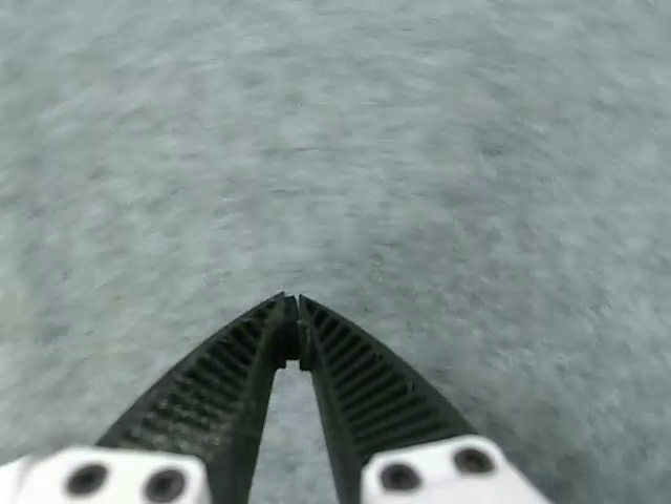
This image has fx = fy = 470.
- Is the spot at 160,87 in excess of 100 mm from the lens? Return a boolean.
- true
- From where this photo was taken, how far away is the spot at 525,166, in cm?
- Roughly 20.6 cm from the viewpoint.
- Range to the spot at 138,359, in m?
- 0.172 m from the camera.
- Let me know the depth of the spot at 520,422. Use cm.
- Estimated at 17.2 cm.
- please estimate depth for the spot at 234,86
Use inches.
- Roughly 8.2 in from the viewpoint.
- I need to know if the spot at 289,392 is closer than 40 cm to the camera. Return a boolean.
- true
